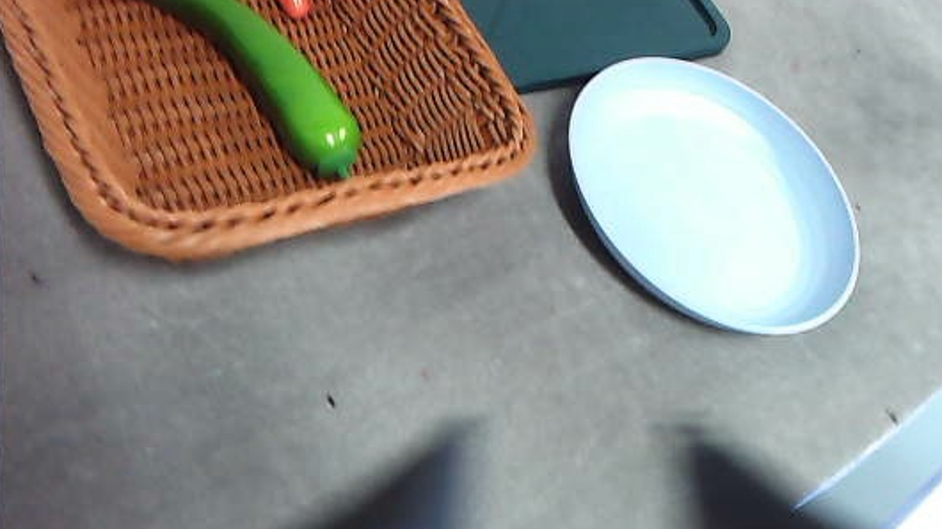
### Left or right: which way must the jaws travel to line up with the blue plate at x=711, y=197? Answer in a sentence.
To center on the blue plate at x=711, y=197, the arm must translate right.

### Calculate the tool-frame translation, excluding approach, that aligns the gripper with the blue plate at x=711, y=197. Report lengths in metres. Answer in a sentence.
It's 0.085 metres to the right and 0.057 metres down in the gripper's frame.

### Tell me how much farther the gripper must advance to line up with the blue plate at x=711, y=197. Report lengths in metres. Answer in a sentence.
In the gripper's forward direction, the gap from the tips to the blue plate at x=711, y=197 measures 0.373 metres.

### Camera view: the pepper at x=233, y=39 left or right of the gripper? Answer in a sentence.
To center on the pepper at x=233, y=39, the arm must translate left.

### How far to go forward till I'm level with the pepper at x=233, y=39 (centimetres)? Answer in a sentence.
Along where the gripper points, the separation between its tips and the pepper at x=233, y=39 is 27.4 centimetres.

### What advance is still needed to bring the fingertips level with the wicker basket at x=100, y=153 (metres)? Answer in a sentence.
Depth-wise, along the approach, the wicker basket at x=100, y=153 lies in front of the fingers by 0.178 metres.

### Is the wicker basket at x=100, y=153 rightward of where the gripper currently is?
No

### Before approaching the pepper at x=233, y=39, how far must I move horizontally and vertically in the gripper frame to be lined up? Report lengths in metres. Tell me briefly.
Move 0.157 metres to the left and 0.044 metres up.

